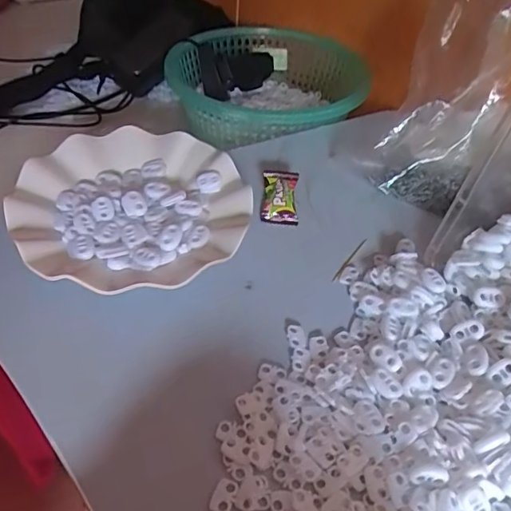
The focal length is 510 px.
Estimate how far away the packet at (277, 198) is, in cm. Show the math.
Opposite edges: (279, 171), (279, 224)
True size ≈ 4.7 cm
Size in the image = 224 - 171 = 53 px
Depth = focal length × true size / size in the image = 510 × 4.7 / 53 = 45.2 cm
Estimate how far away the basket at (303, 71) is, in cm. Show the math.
Opposite edges: (179, 101), (359, 56)
True size ≈ 22.4 cm
Size in the image = √((359 - 179)² + (101 - 56)²) = 186 px
Depth = focal length × true size / size in the image = 510 × 22.4 / 186 = 61.4 cm
